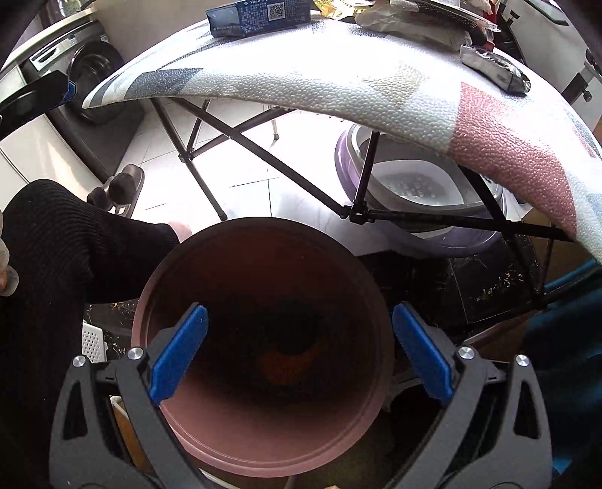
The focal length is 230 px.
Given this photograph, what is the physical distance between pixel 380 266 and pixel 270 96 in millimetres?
517

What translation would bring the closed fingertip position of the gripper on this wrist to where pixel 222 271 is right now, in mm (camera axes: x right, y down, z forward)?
(-95, -1, 136)

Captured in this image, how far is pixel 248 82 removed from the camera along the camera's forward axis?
101mm

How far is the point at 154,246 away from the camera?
34.0 cm

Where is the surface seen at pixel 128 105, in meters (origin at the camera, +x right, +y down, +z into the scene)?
(-1.016, -0.799, 0.900)

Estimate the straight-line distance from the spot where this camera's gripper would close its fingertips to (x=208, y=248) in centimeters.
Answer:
15.7

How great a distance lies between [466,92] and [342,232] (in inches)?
20.80

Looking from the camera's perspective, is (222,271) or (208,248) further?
(222,271)

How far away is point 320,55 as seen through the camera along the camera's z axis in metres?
0.099

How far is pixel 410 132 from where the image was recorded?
80 millimetres

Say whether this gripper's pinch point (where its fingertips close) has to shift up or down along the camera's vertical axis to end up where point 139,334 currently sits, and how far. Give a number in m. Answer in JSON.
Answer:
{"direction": "down", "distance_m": 0.063}

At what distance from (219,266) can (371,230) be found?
0.446m

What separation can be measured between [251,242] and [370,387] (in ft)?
0.619

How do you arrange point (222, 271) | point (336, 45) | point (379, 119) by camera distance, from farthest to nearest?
point (222, 271) > point (336, 45) > point (379, 119)

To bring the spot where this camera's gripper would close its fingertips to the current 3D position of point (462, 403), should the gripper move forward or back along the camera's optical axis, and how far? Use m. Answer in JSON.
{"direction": "back", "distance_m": 0.088}

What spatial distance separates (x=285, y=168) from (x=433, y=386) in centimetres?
29.2

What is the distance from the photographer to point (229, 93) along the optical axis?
0.344 ft

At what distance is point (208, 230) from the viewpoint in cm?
23.6

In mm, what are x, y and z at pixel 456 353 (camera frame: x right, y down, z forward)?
(56, 41, 63)

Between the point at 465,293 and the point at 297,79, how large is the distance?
63.0cm

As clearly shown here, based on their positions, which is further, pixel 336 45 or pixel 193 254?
pixel 193 254

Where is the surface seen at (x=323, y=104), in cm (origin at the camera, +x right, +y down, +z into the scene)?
(1.0, -6.1, 9.0)

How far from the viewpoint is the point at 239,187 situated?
0.701 metres

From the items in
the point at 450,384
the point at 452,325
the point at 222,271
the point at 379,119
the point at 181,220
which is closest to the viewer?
the point at 450,384

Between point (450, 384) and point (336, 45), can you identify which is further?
point (336, 45)

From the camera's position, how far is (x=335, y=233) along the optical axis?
60.3cm

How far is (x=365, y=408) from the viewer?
147mm
